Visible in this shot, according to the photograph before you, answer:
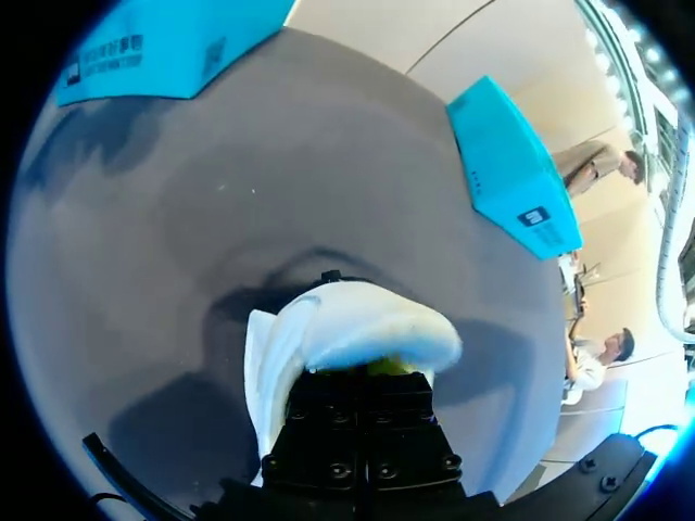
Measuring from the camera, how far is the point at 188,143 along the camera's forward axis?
0.137m

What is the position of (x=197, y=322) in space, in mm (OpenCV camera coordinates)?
(-110, 37, 120)

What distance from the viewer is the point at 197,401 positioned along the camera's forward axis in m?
0.104

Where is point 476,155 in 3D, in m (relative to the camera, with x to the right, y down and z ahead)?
(0.196, -0.192, 0.325)

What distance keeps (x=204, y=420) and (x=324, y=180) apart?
0.221 metres

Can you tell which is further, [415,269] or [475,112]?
[475,112]

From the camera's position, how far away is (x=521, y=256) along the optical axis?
39.5cm

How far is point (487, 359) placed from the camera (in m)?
0.257

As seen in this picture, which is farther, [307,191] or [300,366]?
[307,191]

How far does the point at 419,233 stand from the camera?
242 millimetres

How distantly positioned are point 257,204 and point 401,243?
138mm

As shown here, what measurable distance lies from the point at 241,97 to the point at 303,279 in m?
0.213

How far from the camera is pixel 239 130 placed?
0.164 meters

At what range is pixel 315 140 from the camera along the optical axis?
8.05 inches

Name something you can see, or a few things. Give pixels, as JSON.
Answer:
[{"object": "white shoe", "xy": [359, 326]}]

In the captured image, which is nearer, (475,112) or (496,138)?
(496,138)

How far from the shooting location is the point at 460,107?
0.365 m

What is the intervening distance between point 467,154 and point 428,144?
9.3 cm
